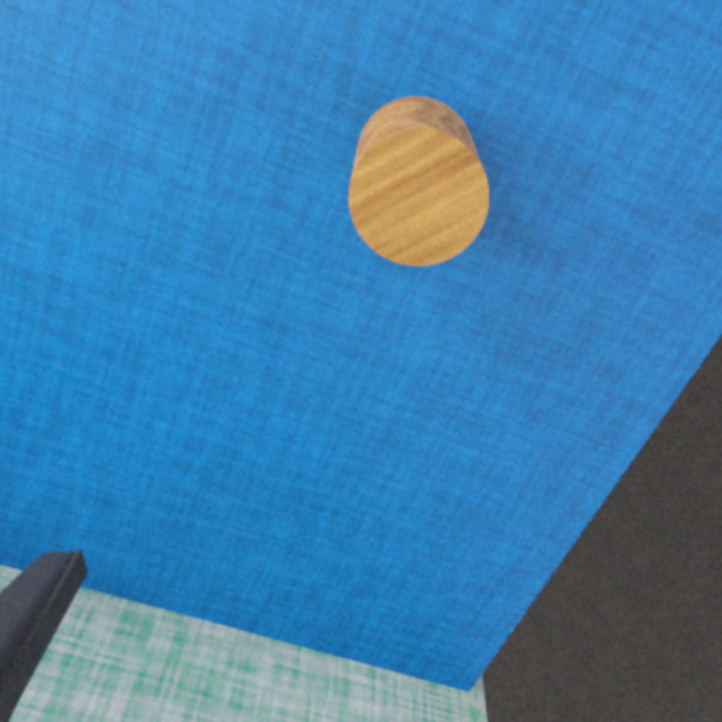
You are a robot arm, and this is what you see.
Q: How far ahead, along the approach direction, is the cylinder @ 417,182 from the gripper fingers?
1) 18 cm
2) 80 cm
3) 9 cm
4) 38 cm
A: 1)
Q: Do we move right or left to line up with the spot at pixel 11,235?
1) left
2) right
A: 1)
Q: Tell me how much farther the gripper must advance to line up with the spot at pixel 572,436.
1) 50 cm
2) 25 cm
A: 2)
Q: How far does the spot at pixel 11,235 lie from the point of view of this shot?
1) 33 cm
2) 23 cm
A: 1)
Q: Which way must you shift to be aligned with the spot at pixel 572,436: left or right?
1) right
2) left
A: 1)
